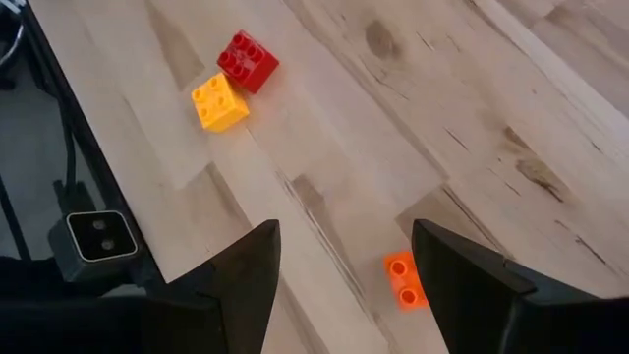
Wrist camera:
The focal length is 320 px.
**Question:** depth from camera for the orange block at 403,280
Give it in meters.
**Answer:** 0.180 m

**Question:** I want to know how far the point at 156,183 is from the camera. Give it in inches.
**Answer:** 10.8 in

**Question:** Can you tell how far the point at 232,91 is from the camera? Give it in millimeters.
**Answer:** 235 mm

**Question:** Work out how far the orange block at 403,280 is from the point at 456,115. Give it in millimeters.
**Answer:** 105 mm

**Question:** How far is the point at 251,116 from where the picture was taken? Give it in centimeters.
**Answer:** 24.8 cm

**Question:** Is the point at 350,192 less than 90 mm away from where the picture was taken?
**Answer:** no

